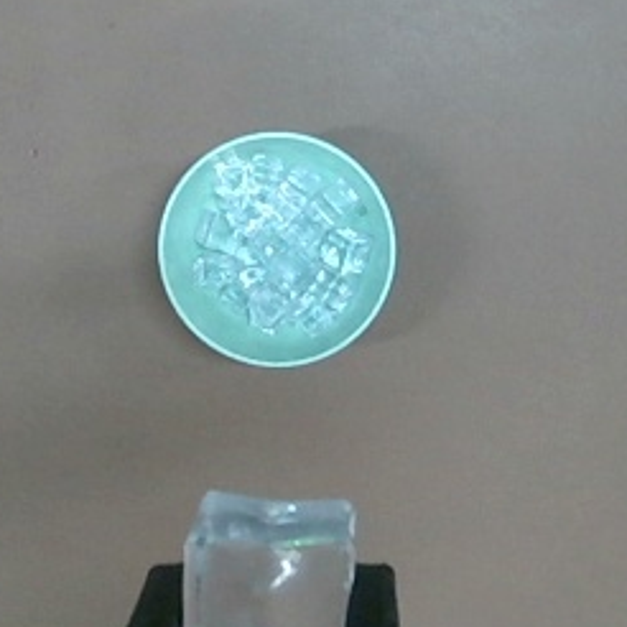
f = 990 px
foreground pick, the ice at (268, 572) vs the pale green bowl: the ice
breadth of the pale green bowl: 139 mm
